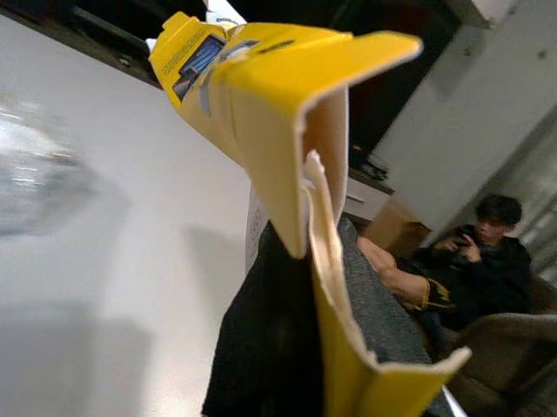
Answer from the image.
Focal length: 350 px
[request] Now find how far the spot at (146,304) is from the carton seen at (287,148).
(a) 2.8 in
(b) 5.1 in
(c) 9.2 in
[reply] (c) 9.2 in
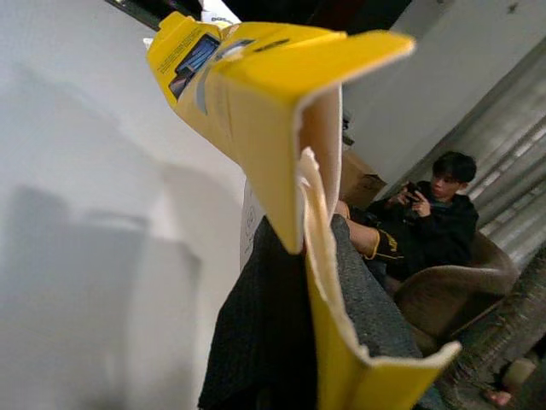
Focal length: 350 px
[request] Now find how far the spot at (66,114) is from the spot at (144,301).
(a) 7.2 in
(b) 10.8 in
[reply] (a) 7.2 in
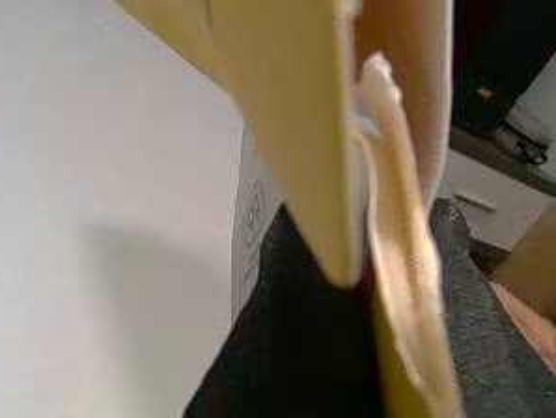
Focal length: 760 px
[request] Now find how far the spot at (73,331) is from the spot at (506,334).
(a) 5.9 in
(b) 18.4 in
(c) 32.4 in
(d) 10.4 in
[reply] (d) 10.4 in
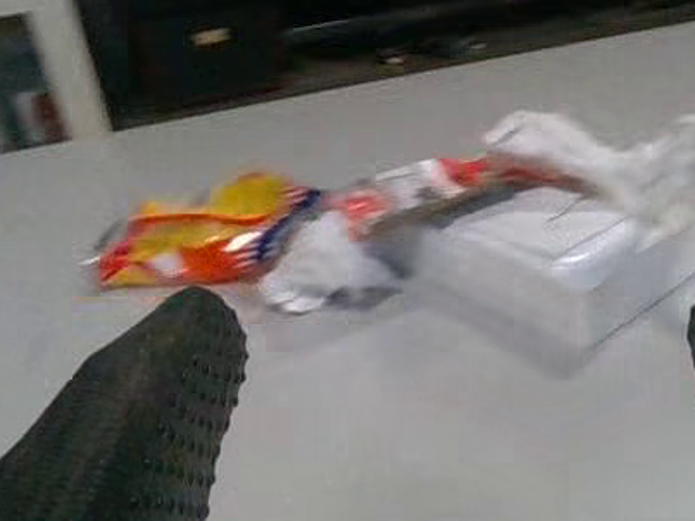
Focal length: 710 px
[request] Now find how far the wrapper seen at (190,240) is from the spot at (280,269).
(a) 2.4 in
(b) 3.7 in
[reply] (a) 2.4 in
